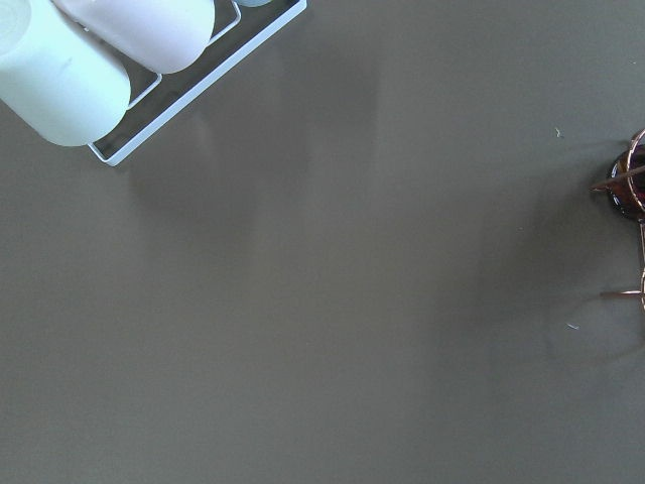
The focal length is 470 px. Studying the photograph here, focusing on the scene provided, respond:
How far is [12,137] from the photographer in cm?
41.5

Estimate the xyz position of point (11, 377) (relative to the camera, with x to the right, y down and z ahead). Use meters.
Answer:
(-0.264, 0.112, 0.395)

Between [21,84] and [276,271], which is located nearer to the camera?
[21,84]

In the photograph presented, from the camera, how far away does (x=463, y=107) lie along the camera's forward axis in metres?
0.408

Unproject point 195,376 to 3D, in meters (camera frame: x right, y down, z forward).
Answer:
(-0.107, 0.110, 0.391)

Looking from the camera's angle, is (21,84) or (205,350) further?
(205,350)

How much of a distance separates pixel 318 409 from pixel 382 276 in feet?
0.399

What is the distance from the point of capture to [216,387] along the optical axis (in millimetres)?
390

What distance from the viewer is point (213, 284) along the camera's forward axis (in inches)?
15.68

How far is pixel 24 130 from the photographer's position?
0.415 meters

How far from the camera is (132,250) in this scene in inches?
15.86

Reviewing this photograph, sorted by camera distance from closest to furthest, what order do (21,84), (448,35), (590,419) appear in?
1. (21,84)
2. (590,419)
3. (448,35)

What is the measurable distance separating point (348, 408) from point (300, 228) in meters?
0.155

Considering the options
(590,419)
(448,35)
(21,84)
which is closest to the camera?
(21,84)

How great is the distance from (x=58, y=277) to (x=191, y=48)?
0.747 feet

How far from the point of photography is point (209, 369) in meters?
0.391

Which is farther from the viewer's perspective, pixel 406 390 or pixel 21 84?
pixel 406 390

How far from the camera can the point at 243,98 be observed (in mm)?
414

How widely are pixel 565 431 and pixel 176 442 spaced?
318mm

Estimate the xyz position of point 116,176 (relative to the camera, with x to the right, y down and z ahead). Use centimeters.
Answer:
(-18.1, -5.9, 41.0)

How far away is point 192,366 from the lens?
0.392 m

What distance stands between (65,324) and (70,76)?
0.712 feet

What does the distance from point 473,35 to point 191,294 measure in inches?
13.14
